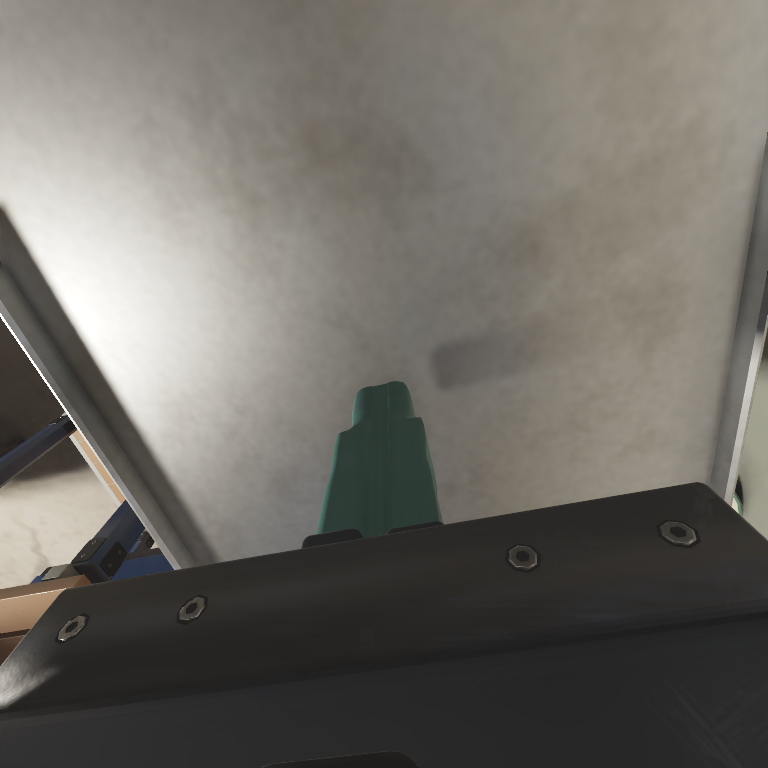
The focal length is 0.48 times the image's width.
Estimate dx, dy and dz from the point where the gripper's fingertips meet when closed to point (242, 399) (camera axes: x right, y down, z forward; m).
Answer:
(-0.063, -0.002, 0.020)

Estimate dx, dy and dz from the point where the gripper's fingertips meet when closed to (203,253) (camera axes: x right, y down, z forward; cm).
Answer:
(-6.8, -5.7, -0.7)

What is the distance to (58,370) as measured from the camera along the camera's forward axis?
6.33 inches

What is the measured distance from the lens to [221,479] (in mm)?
192

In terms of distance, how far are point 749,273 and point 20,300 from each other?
277mm

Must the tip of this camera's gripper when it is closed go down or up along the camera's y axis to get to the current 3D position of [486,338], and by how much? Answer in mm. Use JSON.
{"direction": "up", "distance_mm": 27}

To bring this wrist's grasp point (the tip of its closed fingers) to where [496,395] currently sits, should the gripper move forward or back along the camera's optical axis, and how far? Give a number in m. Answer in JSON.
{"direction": "forward", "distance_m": 0.019}

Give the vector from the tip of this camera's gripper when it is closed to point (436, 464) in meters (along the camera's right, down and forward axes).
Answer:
(0.024, 0.030, 0.035)

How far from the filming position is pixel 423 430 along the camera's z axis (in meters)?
0.113

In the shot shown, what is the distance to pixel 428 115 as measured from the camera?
4.98 inches

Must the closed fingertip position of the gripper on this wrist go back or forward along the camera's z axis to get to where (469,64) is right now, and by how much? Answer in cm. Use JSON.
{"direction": "back", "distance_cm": 3.2}

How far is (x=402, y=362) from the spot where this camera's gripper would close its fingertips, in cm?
2.3

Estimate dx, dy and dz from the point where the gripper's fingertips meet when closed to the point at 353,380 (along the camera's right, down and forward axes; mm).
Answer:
(-14, -10, 16)

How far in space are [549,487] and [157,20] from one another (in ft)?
0.761

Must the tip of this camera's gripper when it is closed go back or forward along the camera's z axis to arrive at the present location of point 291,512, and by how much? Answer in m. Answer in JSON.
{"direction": "forward", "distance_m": 0.049}

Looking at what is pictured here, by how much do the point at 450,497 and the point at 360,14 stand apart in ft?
0.622

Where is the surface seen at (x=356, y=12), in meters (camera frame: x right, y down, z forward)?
(-0.008, -0.110, 0.115)

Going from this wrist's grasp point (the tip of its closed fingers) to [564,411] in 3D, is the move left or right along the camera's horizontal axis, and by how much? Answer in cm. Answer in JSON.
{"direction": "right", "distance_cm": 8.0}

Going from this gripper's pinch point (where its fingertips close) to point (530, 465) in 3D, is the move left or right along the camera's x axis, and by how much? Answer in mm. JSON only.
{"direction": "right", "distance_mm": 70}

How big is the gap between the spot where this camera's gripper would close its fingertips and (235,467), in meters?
0.087
